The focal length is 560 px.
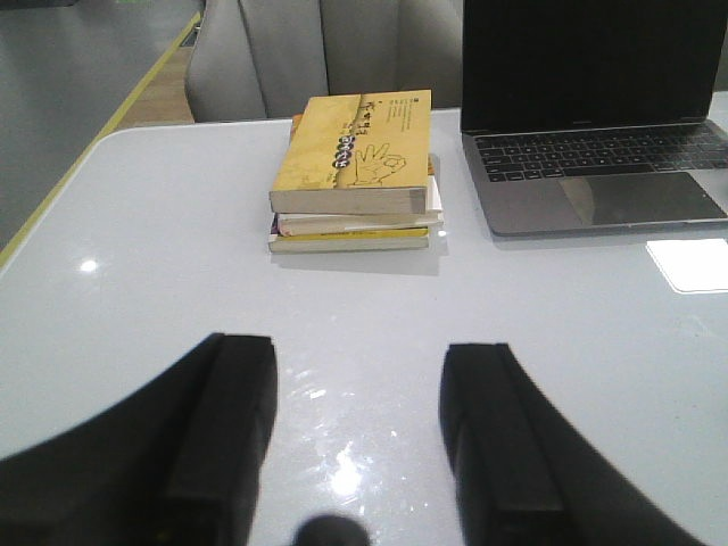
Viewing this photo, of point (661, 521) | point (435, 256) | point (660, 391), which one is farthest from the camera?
point (435, 256)

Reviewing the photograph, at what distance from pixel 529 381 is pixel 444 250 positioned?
429 mm

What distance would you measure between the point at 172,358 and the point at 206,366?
366mm

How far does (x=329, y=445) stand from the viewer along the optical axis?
371mm

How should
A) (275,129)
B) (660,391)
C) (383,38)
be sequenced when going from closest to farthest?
(660,391)
(275,129)
(383,38)

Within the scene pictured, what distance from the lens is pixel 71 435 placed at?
7.6cm

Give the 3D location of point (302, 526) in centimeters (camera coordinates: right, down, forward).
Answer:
(-3.6, 15.8, 31.9)

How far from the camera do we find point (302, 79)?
3.253 ft

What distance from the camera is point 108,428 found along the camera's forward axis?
78 mm

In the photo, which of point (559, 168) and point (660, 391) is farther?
point (559, 168)

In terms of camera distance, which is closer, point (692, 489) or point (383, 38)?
point (692, 489)

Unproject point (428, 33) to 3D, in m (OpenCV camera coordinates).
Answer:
(0.104, -0.352, 0.922)

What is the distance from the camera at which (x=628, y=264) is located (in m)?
0.496

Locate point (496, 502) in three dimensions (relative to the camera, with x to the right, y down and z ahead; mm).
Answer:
(17, 33, 73)

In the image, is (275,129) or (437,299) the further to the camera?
(275,129)

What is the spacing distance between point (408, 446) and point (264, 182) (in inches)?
14.74

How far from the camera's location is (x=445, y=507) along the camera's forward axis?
33.3 cm

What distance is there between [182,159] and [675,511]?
610mm

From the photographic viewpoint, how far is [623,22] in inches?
24.72

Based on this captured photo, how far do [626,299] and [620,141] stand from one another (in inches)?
10.33

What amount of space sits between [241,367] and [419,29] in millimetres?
921

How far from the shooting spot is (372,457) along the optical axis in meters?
0.362

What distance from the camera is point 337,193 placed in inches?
19.83
